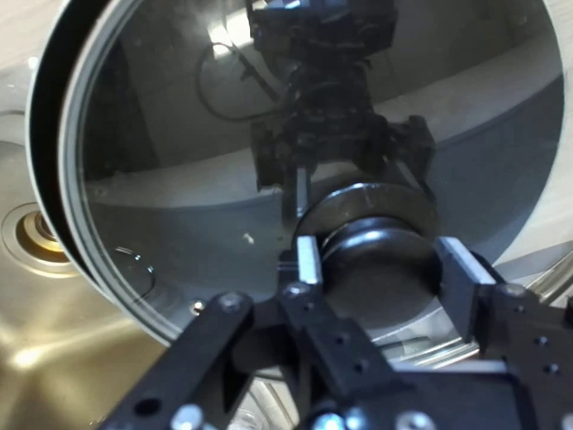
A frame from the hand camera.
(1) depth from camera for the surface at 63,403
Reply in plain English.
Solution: The surface at 63,403 sits 23.2 inches from the camera.
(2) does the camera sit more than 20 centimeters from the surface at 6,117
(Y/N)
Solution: Y
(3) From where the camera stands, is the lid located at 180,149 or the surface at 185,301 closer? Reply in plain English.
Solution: Between the lid located at 180,149 and the surface at 185,301, the one more in the foreground is the lid located at 180,149.
